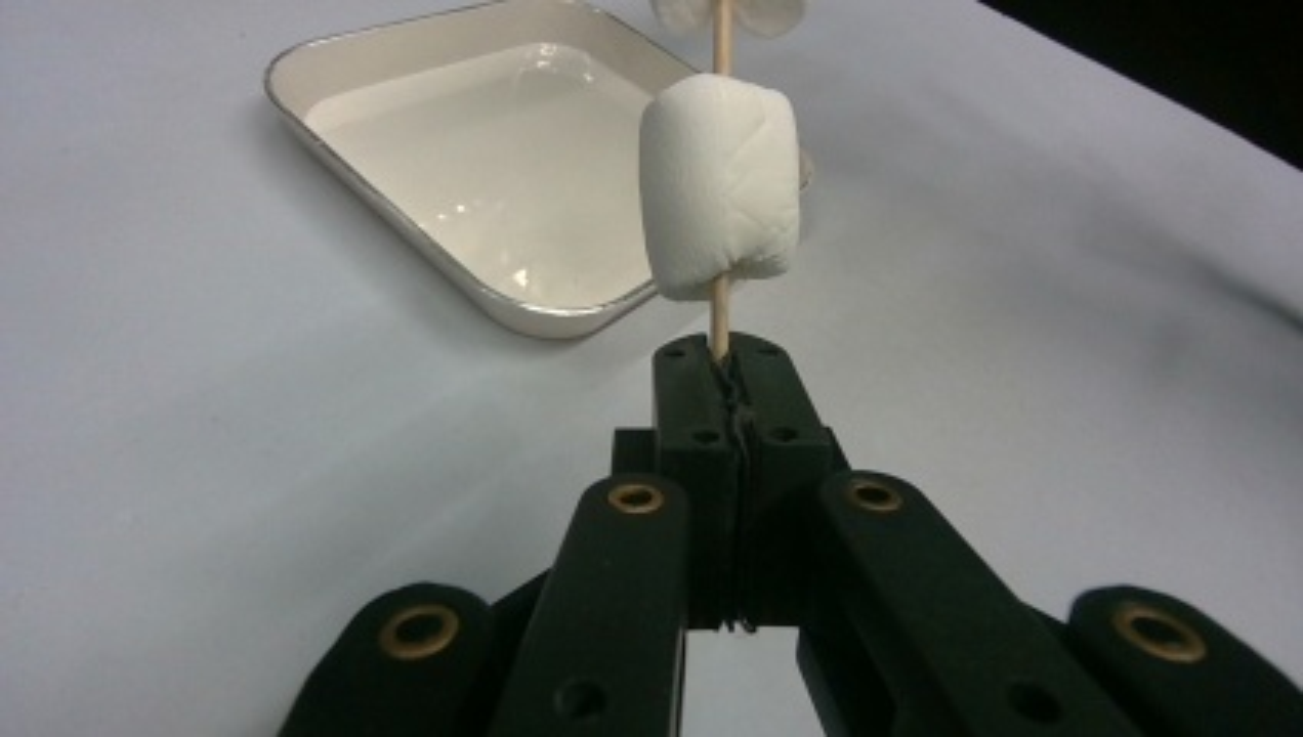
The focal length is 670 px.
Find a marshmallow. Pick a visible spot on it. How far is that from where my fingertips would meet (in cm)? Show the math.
Where the fingertips would meet: at (708, 413), depth: about 11.4 cm
Marshmallow: at (717, 145), depth: about 9.7 cm
Ahead = object depth - fingertip depth = 9.7 - 11.4 = -1.7 cm
Right of the fingertips: about 0.0 cm
Down from the fingertips: about -4.0 cm
Straight-line distance = sqrt(ahead^2 + right^2 + down^2) = sqrt((-1.7)^2 + 0.0^2 + (-4.0)^2) = 4.3 cm
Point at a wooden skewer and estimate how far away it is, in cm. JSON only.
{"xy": [717, 284], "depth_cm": 10.7}
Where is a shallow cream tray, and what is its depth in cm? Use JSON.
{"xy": [468, 109], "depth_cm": 25.4}
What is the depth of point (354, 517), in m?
0.151
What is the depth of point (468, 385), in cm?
18.0
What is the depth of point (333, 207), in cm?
20.9
